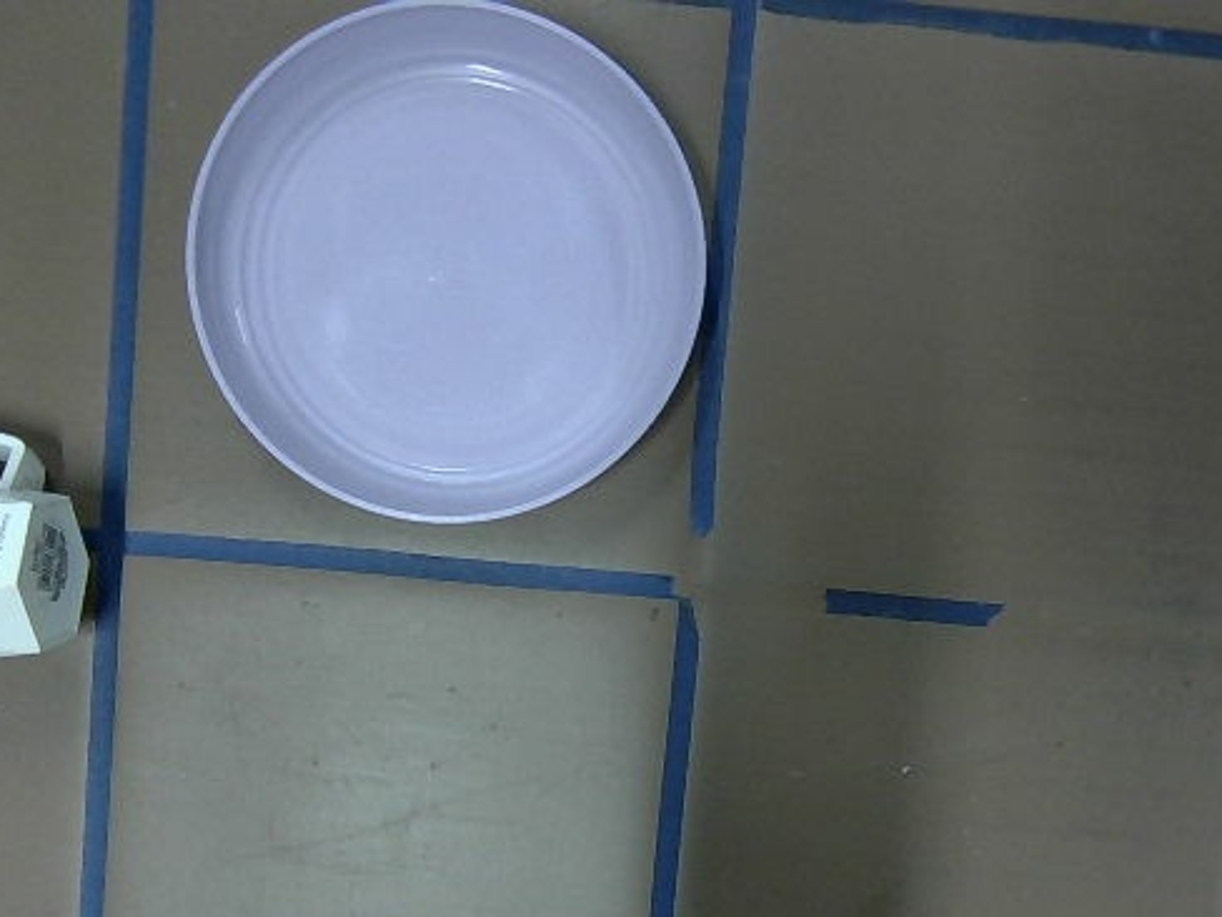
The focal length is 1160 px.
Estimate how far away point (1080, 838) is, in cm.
49.4
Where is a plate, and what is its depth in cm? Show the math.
Position in the image: (446, 226)
Edge pixels: (189, 261), (704, 261)
Size in pixels = 704 − 189 = 515 px
True size ≈ 20.0 cm
Depth = focal length × true size ÷ size in pixels = 1160 × 20.0 ÷ 515 = 45.0 cm
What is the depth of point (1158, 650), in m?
0.488
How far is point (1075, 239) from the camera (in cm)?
47.4
